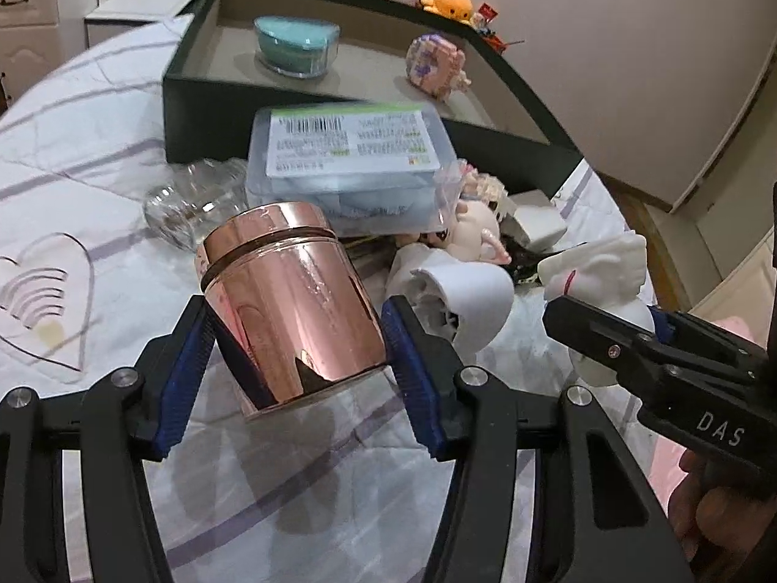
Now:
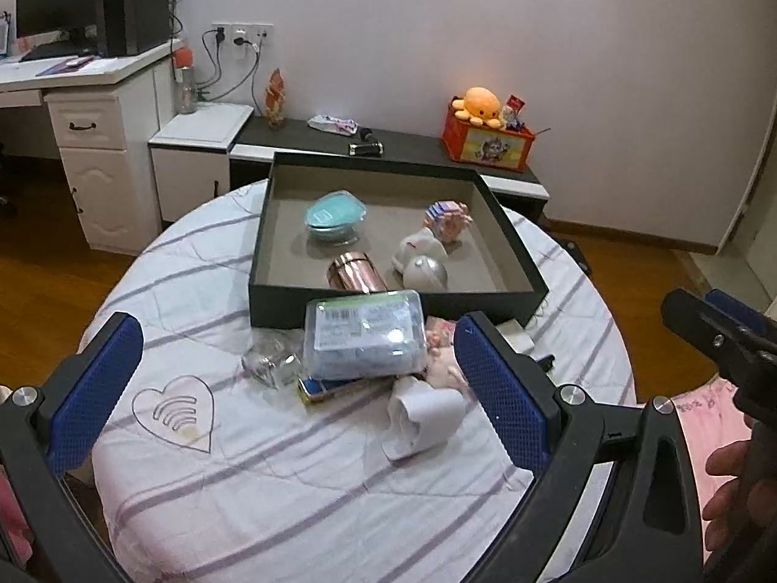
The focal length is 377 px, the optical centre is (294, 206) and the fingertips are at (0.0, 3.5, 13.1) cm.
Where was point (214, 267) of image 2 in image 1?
[125, 90]
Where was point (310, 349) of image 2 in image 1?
[259, 179]
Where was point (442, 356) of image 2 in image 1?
[472, 212]
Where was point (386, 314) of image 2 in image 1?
[389, 129]
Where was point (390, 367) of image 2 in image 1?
[396, 217]
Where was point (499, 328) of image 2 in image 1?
[515, 199]
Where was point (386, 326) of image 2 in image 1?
[391, 145]
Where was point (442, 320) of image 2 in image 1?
[463, 162]
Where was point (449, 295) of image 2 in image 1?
[468, 127]
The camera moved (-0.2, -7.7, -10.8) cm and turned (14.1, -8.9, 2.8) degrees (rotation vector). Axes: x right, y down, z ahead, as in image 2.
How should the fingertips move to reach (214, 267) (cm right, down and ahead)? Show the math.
Match in image 1: (125, 90)
Lens distortion: too large to triangulate
Depth by eye ≈ 37.6 cm
Right of the camera ≈ -8.1 cm
Down from the camera ≈ 6.2 cm
Offset = (right, down, depth) - fingertips = (-8.1, 6.2, 37.6) - (0.0, 3.5, 13.1) = (-8.1, 2.7, 24.5) cm
Is that point where the fingertips would close? no
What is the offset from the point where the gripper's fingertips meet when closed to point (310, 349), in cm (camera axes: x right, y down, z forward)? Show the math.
Match in image 1: (259, 179)
Lens distortion: too large to triangulate
Depth by eye ≈ 25.7 cm
Right of the camera ≈ 1.2 cm
Down from the camera ≈ 10.3 cm
Offset = (right, down, depth) - fingertips = (1.2, 10.3, 25.7) - (0.0, 3.5, 13.1) = (1.2, 6.8, 12.6) cm
Is that point where the fingertips would close? no
